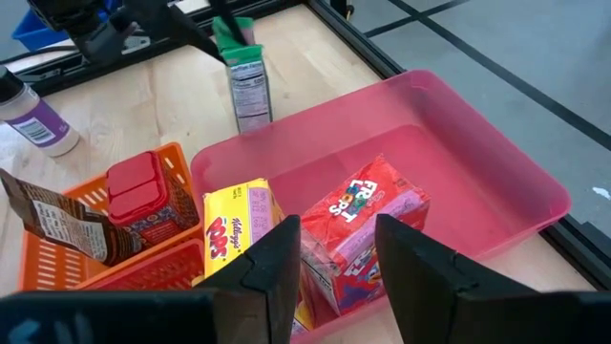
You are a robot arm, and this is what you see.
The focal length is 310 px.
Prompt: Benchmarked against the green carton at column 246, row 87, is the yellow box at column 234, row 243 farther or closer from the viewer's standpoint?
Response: Closer.

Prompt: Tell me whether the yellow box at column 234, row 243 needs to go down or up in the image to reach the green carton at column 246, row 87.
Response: Up.

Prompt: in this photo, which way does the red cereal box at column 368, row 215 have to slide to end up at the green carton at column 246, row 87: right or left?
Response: Left.

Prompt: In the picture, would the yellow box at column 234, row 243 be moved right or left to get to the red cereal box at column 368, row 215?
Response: Right.

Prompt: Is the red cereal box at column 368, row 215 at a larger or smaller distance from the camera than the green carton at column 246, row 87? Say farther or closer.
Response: Closer.

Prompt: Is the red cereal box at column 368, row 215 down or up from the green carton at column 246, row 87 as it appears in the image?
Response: Down.

